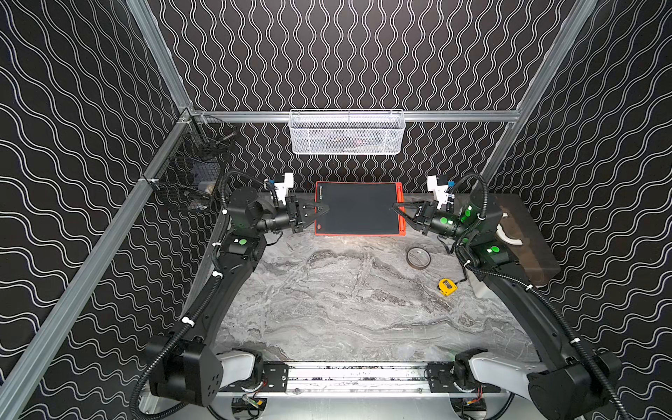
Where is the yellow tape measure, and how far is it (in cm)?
(447, 288), 91.4 cm
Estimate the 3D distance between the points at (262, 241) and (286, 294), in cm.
40.4
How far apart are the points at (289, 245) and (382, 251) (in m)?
0.37
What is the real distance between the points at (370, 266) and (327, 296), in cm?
19.8
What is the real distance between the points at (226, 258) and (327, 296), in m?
0.47
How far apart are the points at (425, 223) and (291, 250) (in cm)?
60.1
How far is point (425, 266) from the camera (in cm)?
97.6
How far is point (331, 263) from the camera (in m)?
1.00
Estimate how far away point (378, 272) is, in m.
0.98
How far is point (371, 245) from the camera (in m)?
1.05
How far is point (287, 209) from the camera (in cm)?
58.9
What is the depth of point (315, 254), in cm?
102.2
